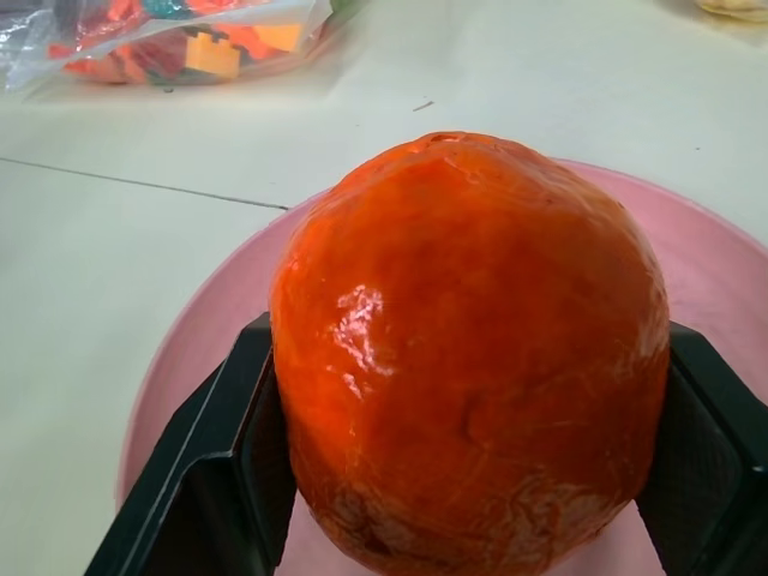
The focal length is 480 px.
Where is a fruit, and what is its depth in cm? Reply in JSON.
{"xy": [468, 361], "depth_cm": 5.6}
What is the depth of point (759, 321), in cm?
13.9
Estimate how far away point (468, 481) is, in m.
0.058
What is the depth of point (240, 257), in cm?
18.9
